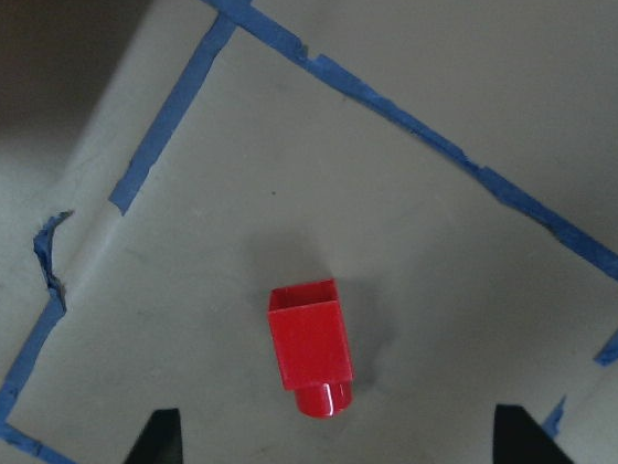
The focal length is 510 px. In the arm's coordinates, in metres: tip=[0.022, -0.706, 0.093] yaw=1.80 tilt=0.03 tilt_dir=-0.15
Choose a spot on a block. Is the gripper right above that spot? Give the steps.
Block: pixel (310, 346)
Going straight down, the gripper lands at: (326, 351)
Gap right in the image ≈ -0.007 m
Gap up in the image ≈ 0.003 m
Image right, in the arm's axes = (cos(yaw), sin(yaw)) = (cos(1.80), sin(1.80)) = (-0.227, 0.974)
Image up, in the arm's axes = (-sin(yaw), cos(yaw)) = (-0.974, -0.227)
Move = gap right × image right + gap up × image up = -0.007 × (-0.227, 0.974) + 0.003 × (-0.974, -0.227) = (-0.001, -0.007) m
Goal = tip + move = (0.022, -0.706) + (-0.001, -0.007) = (0.021, -0.713) m
Length of the move = √((-0.001)² + (-0.007)²) = 0.007 m
Lined up (within 0.02 m)? 0.007 < 0.02, so yes
